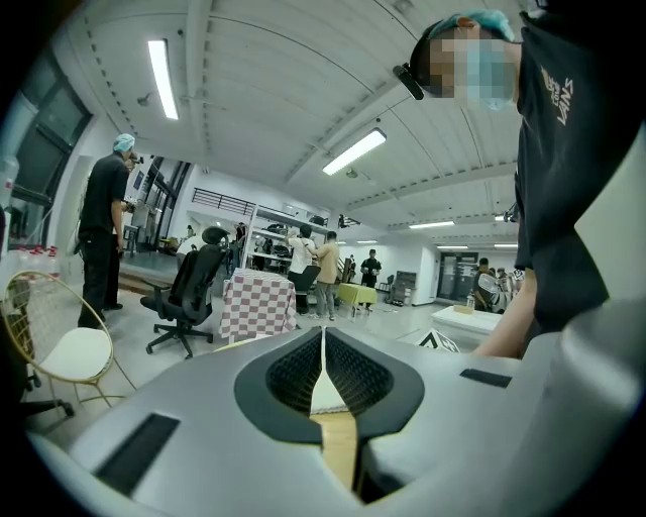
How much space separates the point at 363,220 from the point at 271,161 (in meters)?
3.334

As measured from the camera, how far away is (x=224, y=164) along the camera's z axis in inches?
107.67

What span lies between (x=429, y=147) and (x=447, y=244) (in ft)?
15.688

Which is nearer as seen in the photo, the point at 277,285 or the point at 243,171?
the point at 277,285

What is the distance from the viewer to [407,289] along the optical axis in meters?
5.177

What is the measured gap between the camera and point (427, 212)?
3800mm

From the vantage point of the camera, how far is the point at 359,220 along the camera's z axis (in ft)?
15.872

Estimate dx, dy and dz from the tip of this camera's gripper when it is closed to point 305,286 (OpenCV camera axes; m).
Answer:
(-0.244, 0.346, 1.782)

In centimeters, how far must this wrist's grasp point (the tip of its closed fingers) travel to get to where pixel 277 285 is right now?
145.4

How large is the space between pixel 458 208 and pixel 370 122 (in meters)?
3.260

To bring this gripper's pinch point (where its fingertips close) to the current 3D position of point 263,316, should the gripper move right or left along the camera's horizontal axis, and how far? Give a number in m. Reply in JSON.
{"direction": "left", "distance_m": 0.605}

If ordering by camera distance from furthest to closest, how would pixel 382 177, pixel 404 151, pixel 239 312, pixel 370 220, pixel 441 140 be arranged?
1. pixel 370 220
2. pixel 382 177
3. pixel 404 151
4. pixel 441 140
5. pixel 239 312

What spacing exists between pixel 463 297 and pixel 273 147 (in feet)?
24.982

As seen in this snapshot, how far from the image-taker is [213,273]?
122.8 cm

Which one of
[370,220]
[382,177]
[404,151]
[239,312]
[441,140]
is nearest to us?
[239,312]

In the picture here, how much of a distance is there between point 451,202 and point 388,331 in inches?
130.59

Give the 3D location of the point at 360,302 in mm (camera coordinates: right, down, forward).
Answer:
(813, 1055, 3227)

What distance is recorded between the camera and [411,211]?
4.004 meters

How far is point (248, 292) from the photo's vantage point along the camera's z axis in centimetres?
132.6

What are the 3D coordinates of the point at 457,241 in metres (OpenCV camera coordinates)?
(5.123, -0.494, 4.729)

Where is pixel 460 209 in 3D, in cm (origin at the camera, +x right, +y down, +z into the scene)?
(355.4, -117.7, 308.8)

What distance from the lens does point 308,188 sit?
3883 millimetres

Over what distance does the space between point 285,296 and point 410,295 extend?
520.7 centimetres

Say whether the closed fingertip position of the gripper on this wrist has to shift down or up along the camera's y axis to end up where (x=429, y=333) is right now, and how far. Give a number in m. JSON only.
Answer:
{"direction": "down", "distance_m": 0.093}

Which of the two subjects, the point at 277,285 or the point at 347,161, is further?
the point at 347,161

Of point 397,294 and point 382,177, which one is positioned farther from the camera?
point 397,294

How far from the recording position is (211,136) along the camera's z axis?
1.988 metres
